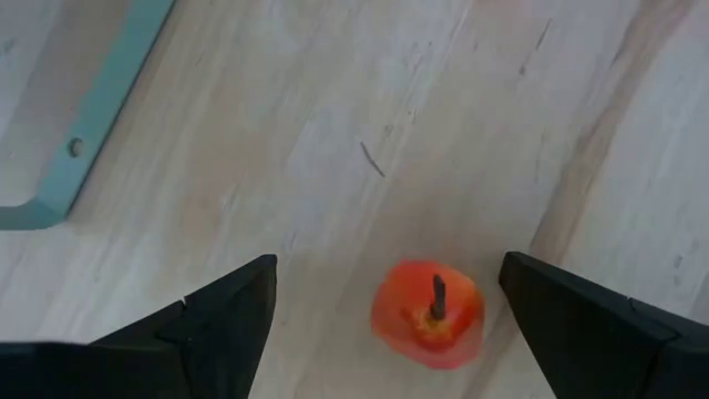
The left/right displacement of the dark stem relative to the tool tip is 0.011 m to the right.
